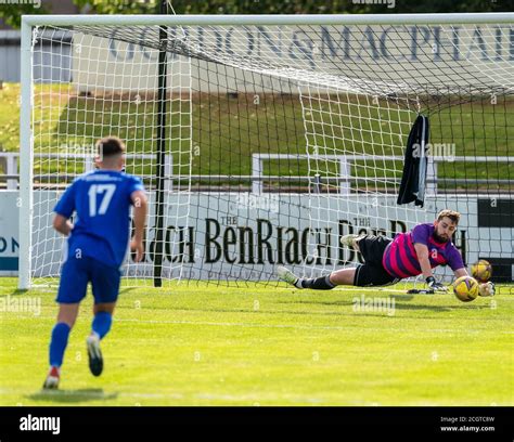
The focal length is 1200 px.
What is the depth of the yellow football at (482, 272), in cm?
1493.0
